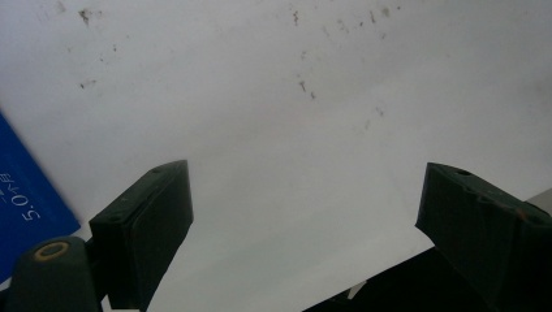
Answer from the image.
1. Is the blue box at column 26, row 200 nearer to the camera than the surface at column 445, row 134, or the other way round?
The blue box at column 26, row 200, it seems.
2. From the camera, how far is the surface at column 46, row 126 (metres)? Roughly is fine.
That's 0.18 m.
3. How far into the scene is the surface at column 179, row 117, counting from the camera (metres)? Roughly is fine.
That's 0.19 m.
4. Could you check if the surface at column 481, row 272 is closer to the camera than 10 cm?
yes
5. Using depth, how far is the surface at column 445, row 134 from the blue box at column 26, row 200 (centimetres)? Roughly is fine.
It comes to 28 cm.
